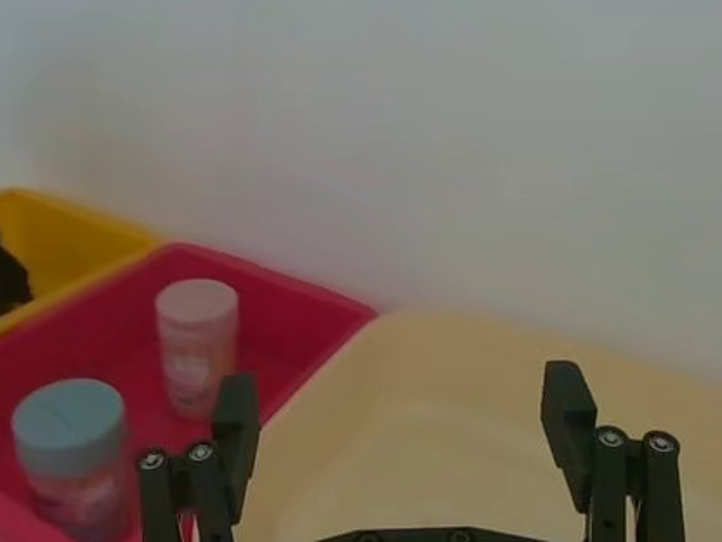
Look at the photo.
Question: For this image, determine the depth of the surface at (438, 515). Tell me briefly.
Answer: Somewhere near 405 millimetres.

Question: Not the pixel distance, the real one: how far is the surface at (45, 160) from the surface at (146, 171)? Tell me briefly.
Answer: Just about 112 millimetres.

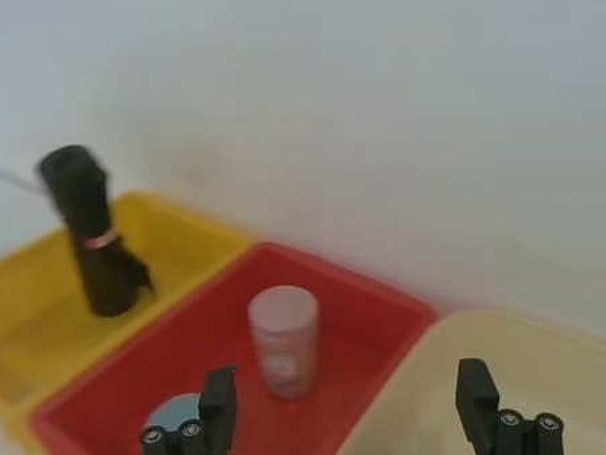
Question: For this image, determine the depth of the surface at (38, 119). Tell me briefly.
Answer: Somewhere near 649 millimetres.

Question: Not the pixel distance, the real one: how far is the surface at (141, 161) from the surface at (38, 119)? Tell me briefly.
Answer: Just about 172 millimetres.

